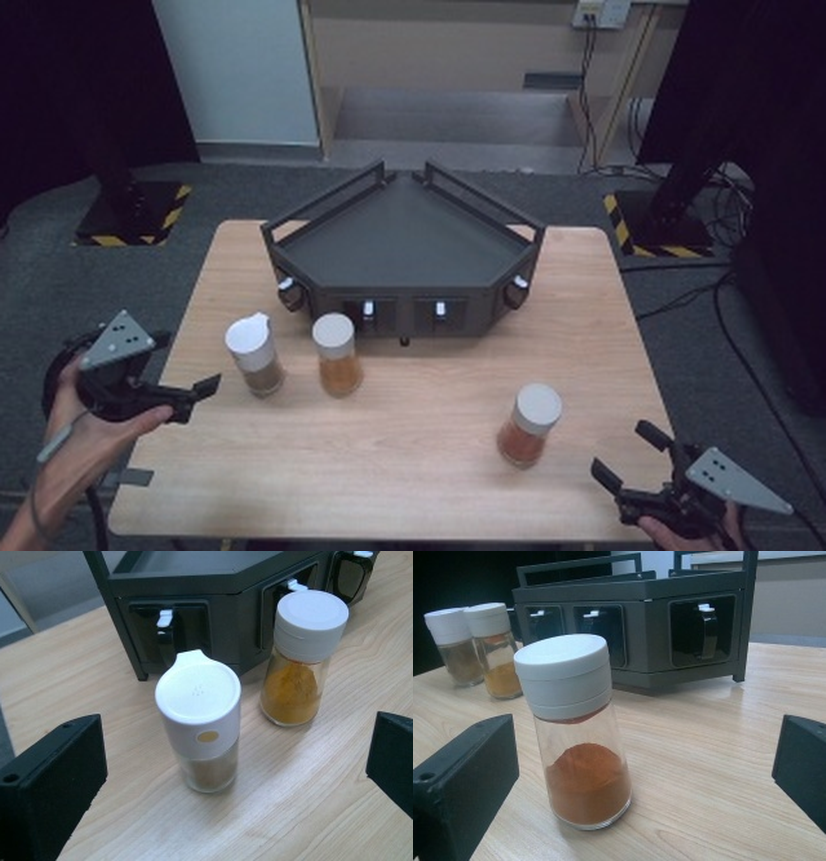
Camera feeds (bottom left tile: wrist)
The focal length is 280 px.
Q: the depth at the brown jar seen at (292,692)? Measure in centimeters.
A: 33.4 cm.
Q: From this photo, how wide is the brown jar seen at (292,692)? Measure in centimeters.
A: 6.0 cm.
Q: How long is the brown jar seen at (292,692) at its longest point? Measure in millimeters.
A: 172 mm.
